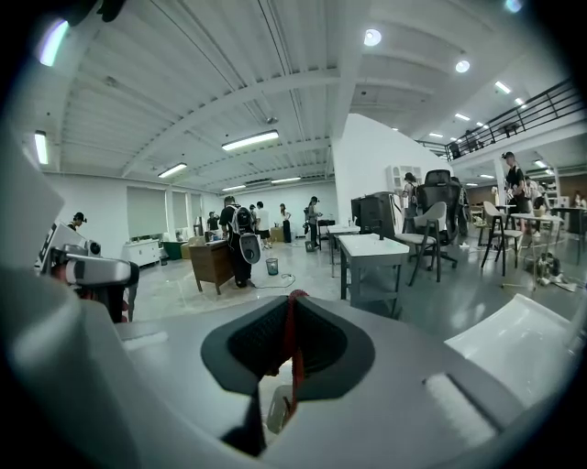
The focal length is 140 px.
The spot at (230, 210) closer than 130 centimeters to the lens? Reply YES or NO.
NO.

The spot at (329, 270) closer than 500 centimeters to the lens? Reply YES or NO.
YES.

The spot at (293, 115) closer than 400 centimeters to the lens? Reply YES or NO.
YES.

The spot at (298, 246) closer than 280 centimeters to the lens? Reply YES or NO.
NO.

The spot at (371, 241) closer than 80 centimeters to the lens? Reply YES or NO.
NO.

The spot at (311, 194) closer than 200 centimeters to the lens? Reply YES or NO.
NO.

